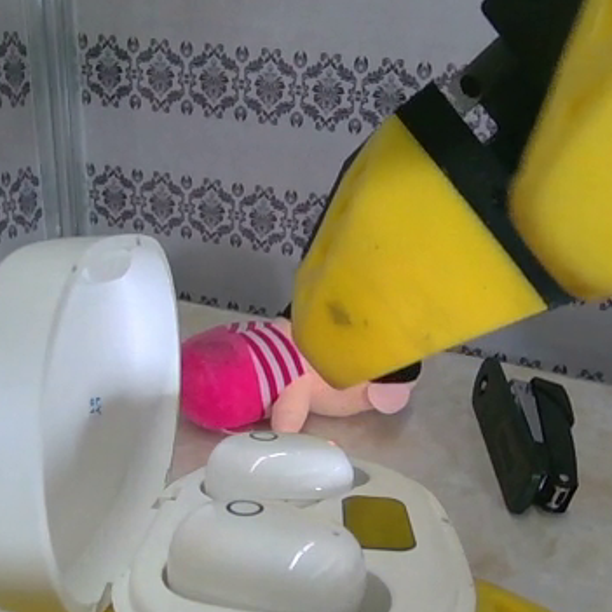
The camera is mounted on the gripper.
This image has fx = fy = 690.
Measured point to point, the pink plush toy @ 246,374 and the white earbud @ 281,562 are 39.2 centimetres apart.
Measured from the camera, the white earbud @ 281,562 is 6.7 centimetres away.
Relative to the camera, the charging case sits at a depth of 6.9 centimetres.
